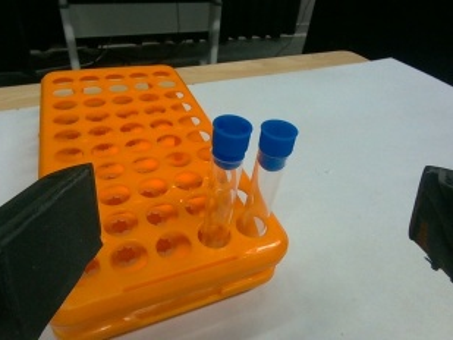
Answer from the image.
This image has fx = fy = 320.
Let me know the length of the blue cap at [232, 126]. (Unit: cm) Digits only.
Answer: 2.2
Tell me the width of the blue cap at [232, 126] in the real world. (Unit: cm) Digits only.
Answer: 1.4
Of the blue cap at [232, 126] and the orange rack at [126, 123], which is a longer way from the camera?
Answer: orange rack
